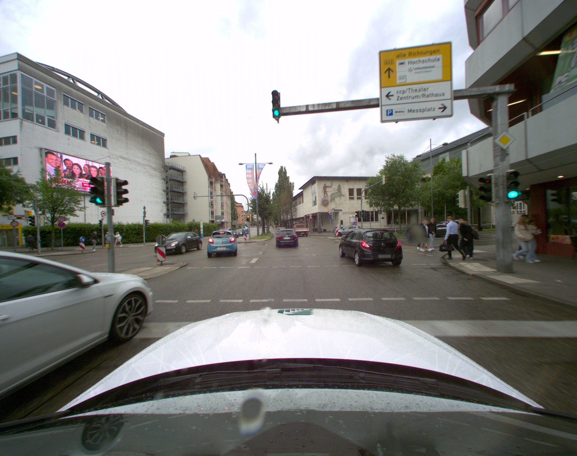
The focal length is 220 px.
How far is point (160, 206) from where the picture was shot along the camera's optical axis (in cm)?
5239

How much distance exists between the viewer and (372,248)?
7.76m

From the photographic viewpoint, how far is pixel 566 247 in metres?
8.30

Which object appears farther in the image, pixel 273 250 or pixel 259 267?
pixel 273 250

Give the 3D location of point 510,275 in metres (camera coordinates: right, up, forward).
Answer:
(6.14, -1.36, 6.09)

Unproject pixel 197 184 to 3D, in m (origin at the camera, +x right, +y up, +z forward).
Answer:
(-26.07, 11.33, 58.99)

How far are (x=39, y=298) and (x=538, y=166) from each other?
11109 mm

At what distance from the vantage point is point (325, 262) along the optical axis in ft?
31.4

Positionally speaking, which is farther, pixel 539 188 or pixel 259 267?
pixel 539 188

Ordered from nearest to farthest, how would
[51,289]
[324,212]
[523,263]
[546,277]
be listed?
[51,289], [546,277], [523,263], [324,212]

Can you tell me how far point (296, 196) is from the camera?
202 feet

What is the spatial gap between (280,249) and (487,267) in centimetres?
1085

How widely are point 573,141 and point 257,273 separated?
30.6 feet

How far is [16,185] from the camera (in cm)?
1751

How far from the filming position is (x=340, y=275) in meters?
7.05

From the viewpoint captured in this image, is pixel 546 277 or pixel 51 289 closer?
pixel 51 289

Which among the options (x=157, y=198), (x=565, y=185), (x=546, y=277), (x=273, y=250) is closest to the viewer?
(x=546, y=277)

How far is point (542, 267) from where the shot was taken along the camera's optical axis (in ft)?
22.5

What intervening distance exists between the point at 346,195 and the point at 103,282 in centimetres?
3941

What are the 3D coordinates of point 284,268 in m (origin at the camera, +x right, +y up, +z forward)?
(-0.31, -1.58, 8.29)

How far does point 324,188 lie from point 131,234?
98.0 ft

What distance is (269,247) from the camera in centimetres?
1709

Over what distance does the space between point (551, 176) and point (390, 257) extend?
6.54 metres
